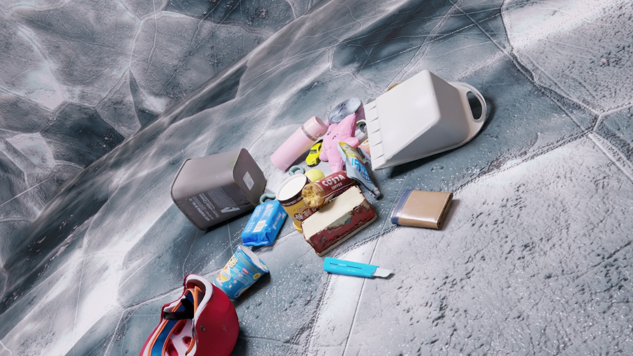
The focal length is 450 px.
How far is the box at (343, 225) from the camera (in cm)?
105.1
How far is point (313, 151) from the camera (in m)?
1.377
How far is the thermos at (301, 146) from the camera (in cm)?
142.2
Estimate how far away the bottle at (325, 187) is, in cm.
111.4
